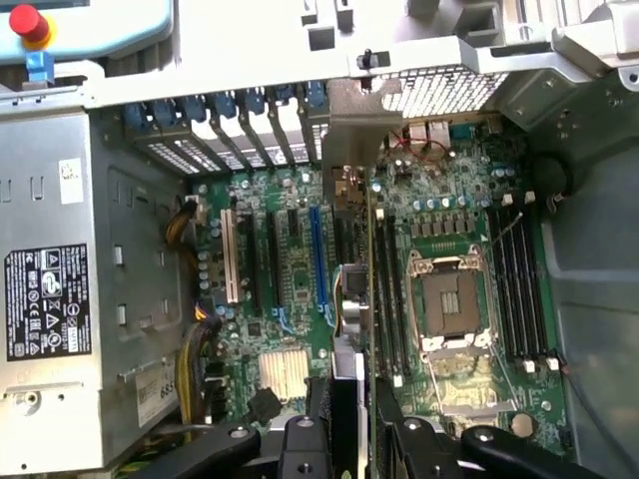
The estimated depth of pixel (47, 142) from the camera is 23.5 centimeters.
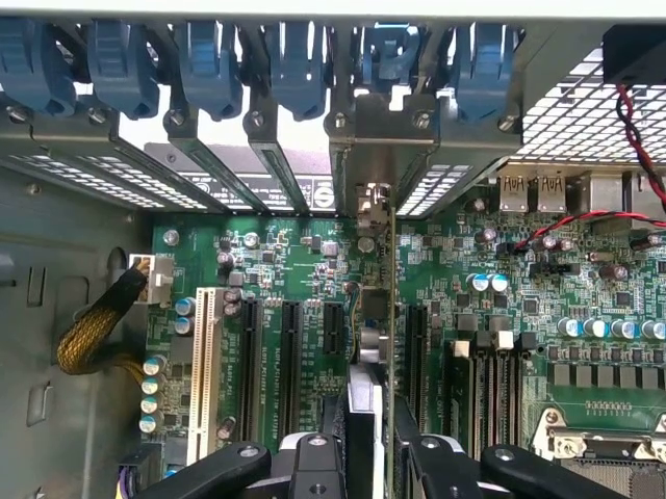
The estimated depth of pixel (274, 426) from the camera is 20.3 centimeters.
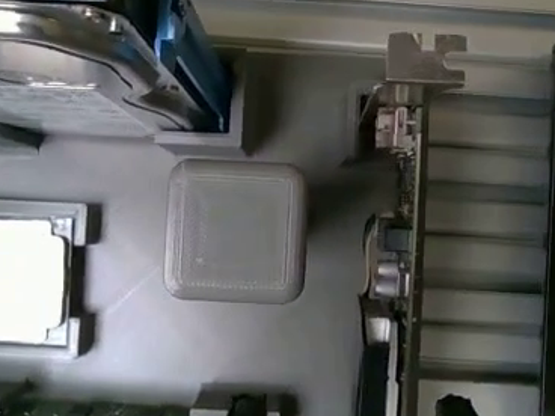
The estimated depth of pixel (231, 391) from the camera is 26.1 centimeters.
